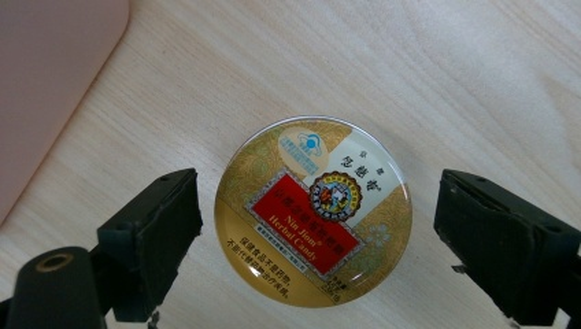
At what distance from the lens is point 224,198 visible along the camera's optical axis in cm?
10.5

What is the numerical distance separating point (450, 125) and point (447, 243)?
0.053 metres

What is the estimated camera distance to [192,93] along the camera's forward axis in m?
0.123

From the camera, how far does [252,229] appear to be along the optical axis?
10.6 centimetres

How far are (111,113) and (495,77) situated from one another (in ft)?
0.516

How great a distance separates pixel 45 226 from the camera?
0.136 metres

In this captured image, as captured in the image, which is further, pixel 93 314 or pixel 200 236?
pixel 200 236

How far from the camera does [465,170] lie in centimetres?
12.3

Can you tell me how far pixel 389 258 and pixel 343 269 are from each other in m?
0.017

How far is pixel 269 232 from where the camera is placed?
10.6 centimetres

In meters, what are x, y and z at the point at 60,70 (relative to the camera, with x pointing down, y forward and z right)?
(-0.039, 0.122, -0.094)

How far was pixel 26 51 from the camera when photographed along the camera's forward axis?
0.122 meters

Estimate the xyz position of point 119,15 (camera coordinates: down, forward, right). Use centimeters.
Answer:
(-5.9, 11.7, -6.7)

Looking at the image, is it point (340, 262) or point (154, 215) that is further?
point (340, 262)

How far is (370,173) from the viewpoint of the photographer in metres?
0.101

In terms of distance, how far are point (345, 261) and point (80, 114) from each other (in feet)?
0.408

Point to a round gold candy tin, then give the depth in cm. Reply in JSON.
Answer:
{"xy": [313, 211], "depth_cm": 10.4}

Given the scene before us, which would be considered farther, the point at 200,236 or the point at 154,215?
the point at 200,236
